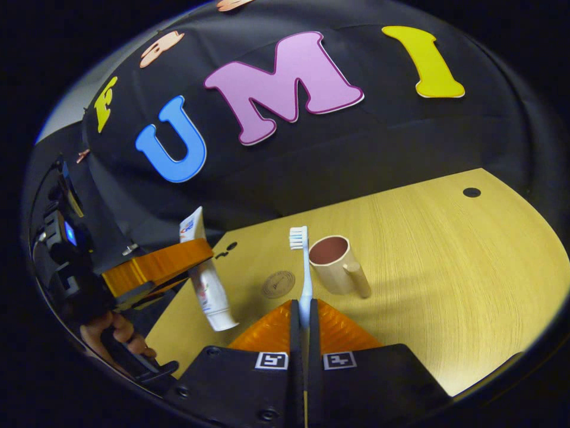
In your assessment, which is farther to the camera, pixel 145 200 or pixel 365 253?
pixel 145 200

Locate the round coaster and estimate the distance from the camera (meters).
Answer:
[278,284], 0.438 meters

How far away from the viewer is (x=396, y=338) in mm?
193

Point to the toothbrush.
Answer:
[305, 273]

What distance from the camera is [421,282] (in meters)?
0.253

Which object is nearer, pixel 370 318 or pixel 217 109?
pixel 370 318

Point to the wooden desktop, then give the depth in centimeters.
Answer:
(456, 267), 22.8 centimeters

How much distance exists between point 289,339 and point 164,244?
954mm

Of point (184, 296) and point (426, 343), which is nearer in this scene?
point (426, 343)

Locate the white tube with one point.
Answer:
[206, 286]

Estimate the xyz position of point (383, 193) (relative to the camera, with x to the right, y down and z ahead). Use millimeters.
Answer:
(311, -76, 544)

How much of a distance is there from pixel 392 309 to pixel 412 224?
0.242 metres

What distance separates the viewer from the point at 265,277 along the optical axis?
1.587 ft

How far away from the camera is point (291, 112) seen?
16.59 inches

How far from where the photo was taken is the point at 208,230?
2.722ft

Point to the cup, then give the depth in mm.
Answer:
(331, 263), 283 mm

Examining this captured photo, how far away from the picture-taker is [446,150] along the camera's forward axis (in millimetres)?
374

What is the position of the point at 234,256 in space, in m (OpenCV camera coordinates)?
(-0.183, 0.171, 0.657)

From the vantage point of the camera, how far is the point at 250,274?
0.526 metres

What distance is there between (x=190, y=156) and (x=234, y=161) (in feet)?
0.526

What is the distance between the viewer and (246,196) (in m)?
0.656

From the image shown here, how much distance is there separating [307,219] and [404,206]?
12.15 inches
